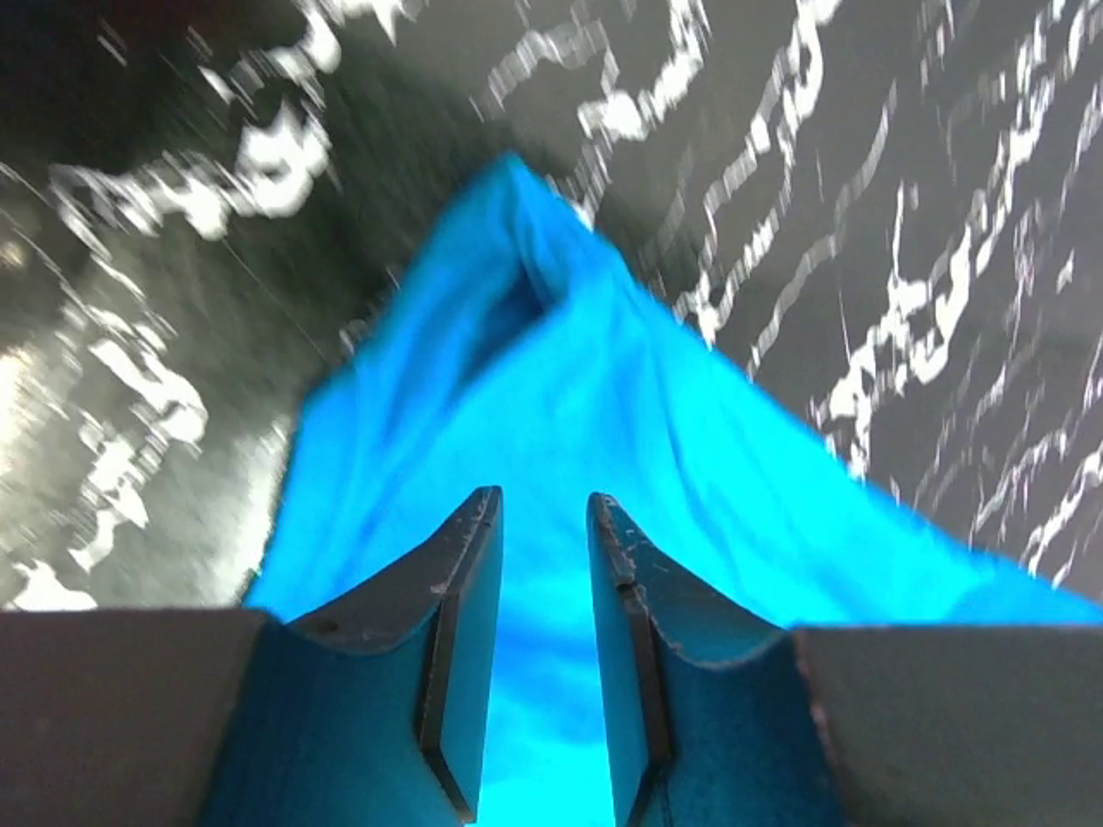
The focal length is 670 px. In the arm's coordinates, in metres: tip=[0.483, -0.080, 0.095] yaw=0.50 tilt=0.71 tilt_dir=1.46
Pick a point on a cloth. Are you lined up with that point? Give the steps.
Cloth: pixel (523, 369)
Spot straight below the gripper: (444, 417)
Gap right in the picture ≈ 0.026 m
Gap up in the picture ≈ 0.013 m
Picture right, in the arm's axes = (cos(yaw), sin(yaw)) = (cos(0.50), sin(0.50)) = (0.878, 0.479)
Picture up, in the arm's axes = (-sin(yaw), cos(yaw)) = (-0.479, 0.878)
Move = gap right · picture right + gap up · picture up = 0.026 · (0.878, 0.479) + 0.013 · (-0.479, 0.878) = (0.017, 0.024) m
Goal = tip + move = (0.483, -0.080) + (0.017, 0.024) = (0.500, -0.056) m
Distance to move = √(0.017² + 0.024²) = 0.029 m
Lined up (within 0.02 m)? 0.029 ≥ 0.02, so no
